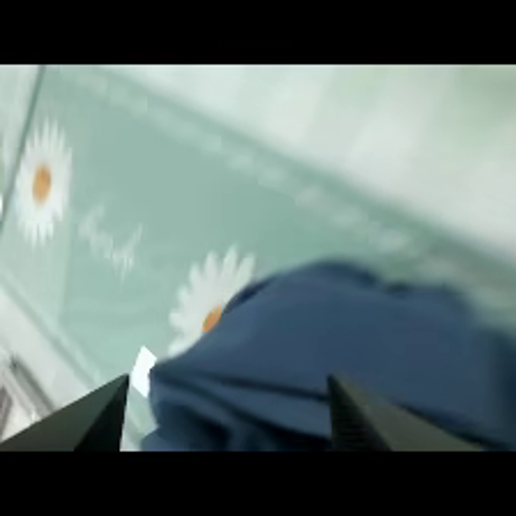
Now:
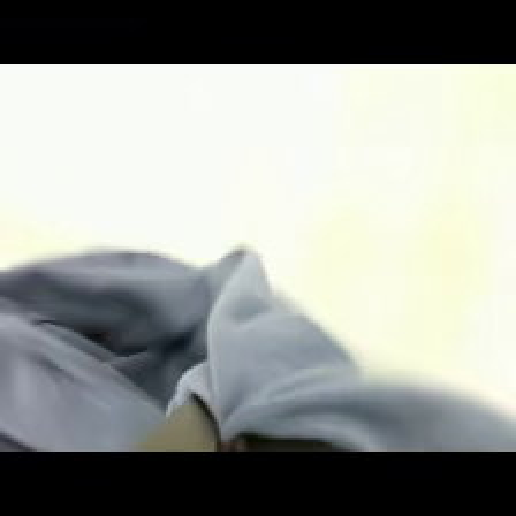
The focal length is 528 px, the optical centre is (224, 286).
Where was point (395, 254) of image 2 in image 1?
out of view
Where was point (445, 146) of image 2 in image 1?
out of view
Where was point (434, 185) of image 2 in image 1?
out of view
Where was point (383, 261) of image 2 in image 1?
out of view
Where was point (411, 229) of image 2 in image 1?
out of view
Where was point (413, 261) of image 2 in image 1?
out of view
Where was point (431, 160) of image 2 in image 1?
out of view
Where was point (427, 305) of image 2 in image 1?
out of view
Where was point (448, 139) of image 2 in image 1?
out of view
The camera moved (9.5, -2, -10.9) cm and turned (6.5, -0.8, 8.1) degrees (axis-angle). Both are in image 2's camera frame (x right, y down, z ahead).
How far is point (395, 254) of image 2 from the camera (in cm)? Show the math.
In image 1: out of view, so can't triangulate
Depth by eye ≈ 32.9 cm
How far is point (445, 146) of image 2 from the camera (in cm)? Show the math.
In image 1: out of view, so can't triangulate
Depth by eye ≈ 29.8 cm
